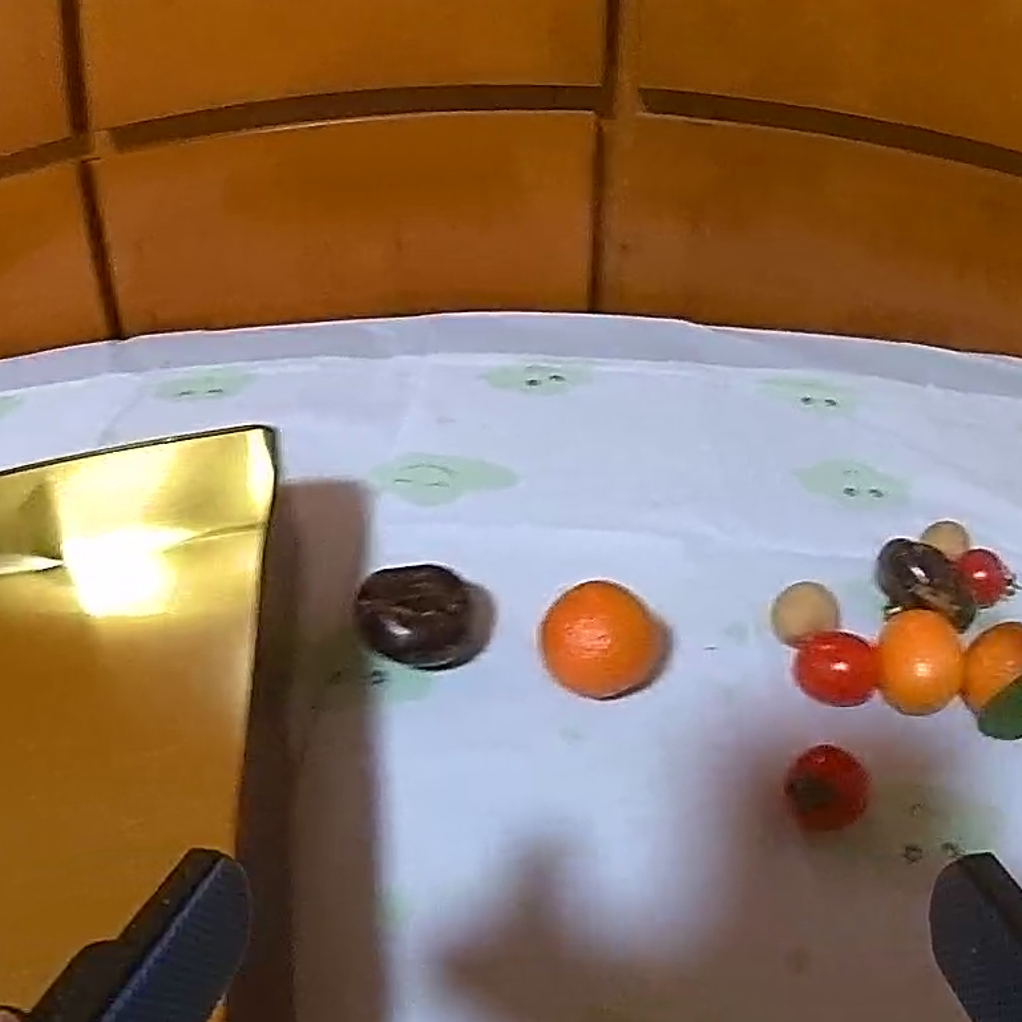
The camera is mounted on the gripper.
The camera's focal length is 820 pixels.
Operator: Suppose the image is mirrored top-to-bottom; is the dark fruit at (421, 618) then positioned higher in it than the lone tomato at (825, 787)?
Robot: no
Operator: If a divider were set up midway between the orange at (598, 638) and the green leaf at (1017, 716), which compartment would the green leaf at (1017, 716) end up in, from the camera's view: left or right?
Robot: right
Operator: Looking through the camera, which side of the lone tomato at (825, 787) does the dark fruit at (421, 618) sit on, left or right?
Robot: left
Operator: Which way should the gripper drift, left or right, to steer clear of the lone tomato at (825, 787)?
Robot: left
